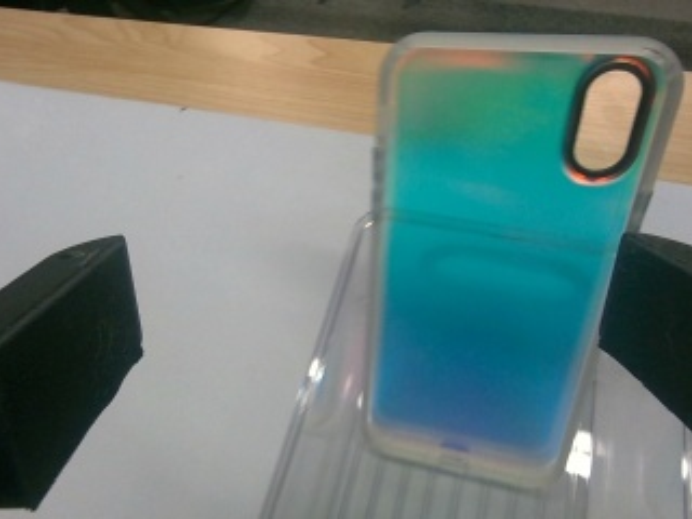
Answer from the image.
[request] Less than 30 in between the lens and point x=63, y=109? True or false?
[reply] True
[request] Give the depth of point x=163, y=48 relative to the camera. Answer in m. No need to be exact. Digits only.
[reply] 0.37
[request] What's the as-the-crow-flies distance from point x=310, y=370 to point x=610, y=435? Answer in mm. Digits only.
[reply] 122
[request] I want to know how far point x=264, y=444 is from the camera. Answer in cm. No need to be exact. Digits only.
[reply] 20
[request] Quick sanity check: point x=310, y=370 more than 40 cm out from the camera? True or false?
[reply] False
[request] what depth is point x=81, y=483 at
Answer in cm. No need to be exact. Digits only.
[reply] 20
